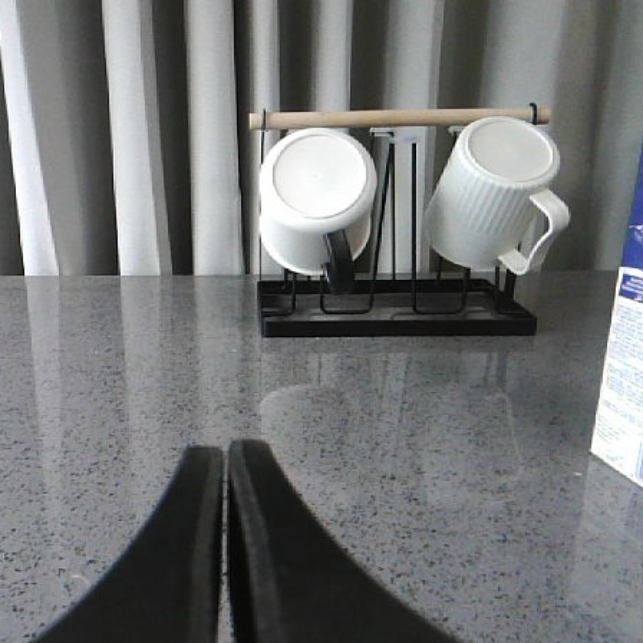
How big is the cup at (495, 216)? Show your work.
Real size ≈ 11.6 cm
Opposite edges: (473, 268), (536, 126)
Size in pixels = √((536 - 473)² + (268 - 126)²) = 155 px
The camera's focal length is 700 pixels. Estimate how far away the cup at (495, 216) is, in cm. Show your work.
Distance = focal length · real size / size in pixels = 700 · 11.6 / 155 = 52.4 cm
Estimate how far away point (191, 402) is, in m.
0.46
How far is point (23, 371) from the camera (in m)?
0.52
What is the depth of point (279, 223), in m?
0.52
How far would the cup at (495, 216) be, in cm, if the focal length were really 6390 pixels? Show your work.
Distance = focal length · real size / size in pixels = 6390 · 11.6 / 155 = 478.2 cm
